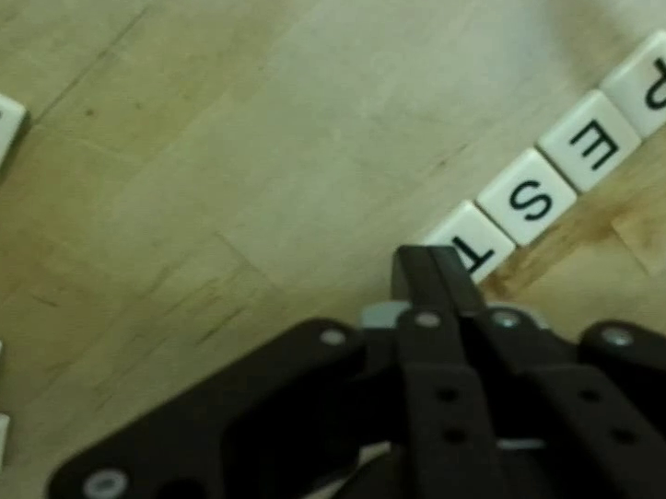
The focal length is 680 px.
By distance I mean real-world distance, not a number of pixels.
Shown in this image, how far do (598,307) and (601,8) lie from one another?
3.16 inches

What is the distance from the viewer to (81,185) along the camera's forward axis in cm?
15.3

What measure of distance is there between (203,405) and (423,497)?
0.038 m

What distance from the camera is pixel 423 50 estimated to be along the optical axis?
0.501ft

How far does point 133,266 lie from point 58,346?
0.030 metres

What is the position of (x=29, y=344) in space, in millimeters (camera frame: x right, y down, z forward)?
(-77, 24, 168)

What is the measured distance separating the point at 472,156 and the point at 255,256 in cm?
5.9

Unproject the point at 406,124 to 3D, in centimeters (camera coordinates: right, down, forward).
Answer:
(1.7, -3.0, 16.0)

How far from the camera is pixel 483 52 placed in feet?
0.510

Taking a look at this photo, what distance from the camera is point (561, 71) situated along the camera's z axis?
160 mm

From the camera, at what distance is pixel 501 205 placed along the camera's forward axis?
0.171 metres

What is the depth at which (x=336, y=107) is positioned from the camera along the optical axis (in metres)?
0.155

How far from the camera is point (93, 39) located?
0.459ft

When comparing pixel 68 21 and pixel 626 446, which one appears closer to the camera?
pixel 626 446

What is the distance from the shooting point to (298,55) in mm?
149

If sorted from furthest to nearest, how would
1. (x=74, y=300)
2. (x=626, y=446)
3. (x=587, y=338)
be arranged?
(x=74, y=300) → (x=587, y=338) → (x=626, y=446)

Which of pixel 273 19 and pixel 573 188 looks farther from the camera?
pixel 573 188

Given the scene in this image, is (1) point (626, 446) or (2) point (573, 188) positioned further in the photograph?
(2) point (573, 188)

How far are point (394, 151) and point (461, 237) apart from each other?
0.030 meters

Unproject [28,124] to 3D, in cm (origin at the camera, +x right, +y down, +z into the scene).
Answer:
(-6.7, -2.8, 14.5)

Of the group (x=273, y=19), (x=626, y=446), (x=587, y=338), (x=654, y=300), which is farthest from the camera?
(x=654, y=300)

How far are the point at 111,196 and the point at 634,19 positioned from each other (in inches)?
5.04

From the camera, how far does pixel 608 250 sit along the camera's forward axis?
18.3 cm
